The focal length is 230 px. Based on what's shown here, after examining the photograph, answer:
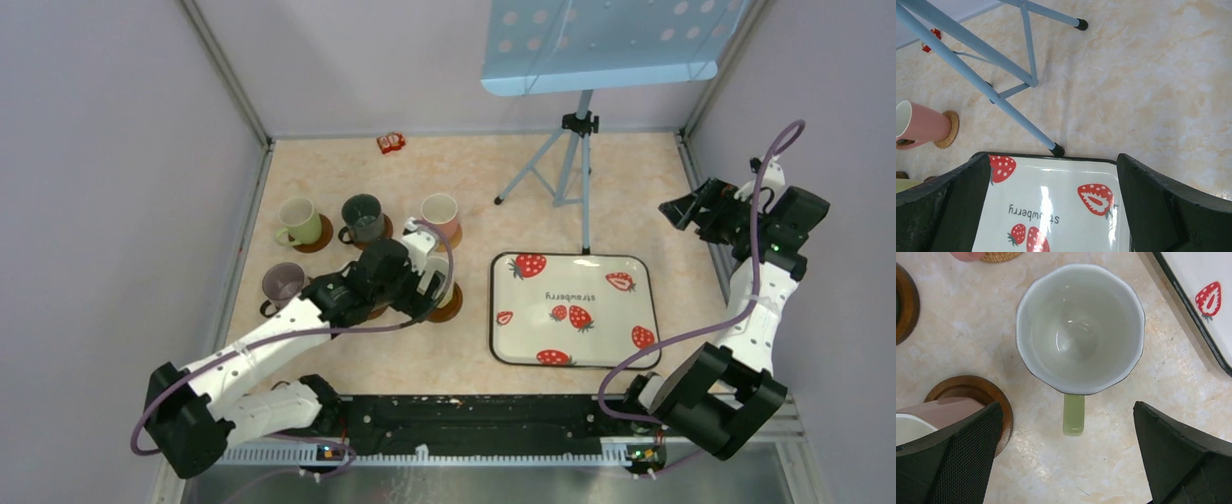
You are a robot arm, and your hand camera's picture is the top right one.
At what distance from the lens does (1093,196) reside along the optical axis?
353mm

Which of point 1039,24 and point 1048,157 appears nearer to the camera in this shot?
point 1048,157

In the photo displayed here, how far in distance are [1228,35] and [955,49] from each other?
24.85 inches

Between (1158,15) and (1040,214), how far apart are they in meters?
0.388

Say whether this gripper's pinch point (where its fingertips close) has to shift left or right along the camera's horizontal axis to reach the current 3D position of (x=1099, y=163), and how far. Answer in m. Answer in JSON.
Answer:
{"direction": "right", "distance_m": 0.063}

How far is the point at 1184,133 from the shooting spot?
12.50 inches

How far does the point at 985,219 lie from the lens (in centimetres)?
44.3

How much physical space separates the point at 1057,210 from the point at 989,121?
0.249 metres

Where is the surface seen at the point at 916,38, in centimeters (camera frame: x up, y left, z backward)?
(30.2, 51.1, -76.7)

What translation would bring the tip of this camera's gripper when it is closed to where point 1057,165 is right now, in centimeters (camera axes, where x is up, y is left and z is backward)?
(-4.6, 0.5, -24.4)

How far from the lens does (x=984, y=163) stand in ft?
0.437

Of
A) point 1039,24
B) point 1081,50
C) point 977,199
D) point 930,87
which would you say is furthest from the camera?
point 930,87

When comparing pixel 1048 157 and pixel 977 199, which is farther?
pixel 1048 157

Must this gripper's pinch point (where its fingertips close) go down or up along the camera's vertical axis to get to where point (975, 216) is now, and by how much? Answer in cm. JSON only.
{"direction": "down", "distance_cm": 2.6}

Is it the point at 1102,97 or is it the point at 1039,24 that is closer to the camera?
the point at 1102,97

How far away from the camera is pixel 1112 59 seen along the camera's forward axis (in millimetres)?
397

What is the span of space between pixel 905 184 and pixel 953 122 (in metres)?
0.169

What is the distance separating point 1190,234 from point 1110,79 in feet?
1.122

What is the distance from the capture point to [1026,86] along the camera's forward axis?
1.379ft

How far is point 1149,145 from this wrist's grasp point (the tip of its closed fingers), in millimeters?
229

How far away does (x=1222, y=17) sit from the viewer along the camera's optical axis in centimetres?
32.8

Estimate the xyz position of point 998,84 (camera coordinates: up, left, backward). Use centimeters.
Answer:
(9.6, 15.0, -51.7)

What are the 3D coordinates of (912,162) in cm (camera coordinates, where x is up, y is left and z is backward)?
(-10.0, 41.7, -60.9)

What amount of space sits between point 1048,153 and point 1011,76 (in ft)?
0.672

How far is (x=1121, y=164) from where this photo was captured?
14.0 centimetres

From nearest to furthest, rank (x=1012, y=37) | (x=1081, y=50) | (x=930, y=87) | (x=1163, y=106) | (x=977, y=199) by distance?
1. (x=977, y=199)
2. (x=1163, y=106)
3. (x=1081, y=50)
4. (x=1012, y=37)
5. (x=930, y=87)

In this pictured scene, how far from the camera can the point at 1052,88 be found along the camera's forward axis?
442 millimetres
